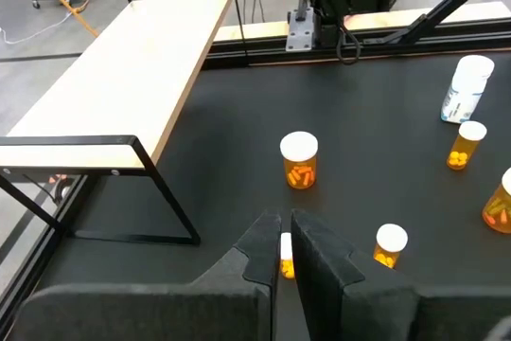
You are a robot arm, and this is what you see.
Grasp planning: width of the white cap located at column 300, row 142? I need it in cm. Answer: approximately 4.4 centimeters
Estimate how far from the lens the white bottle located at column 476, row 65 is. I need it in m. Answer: approximately 0.392 meters
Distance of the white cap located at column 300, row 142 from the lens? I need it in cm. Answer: approximately 37.7 centimeters
